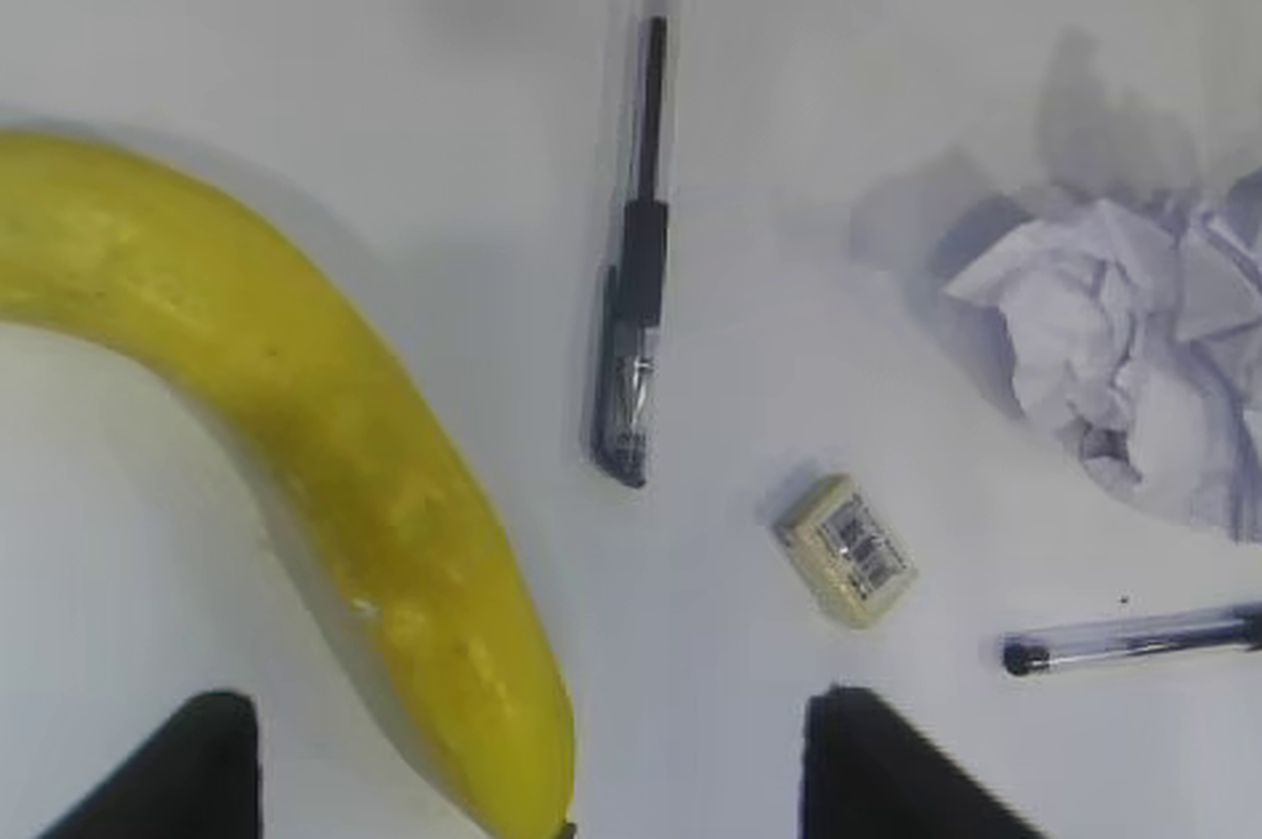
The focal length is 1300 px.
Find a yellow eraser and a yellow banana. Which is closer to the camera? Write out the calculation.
Yellow eraser: pixel (856, 564), depth ≈ 31.7 cm
Yellow banana: pixel (89, 242), depth ≈ 23.2 cm
Comparison: 23.2 < 31.7
Closer: yellow banana
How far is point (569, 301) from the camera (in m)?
0.305
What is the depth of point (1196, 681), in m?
0.372
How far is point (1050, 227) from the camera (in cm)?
31.0
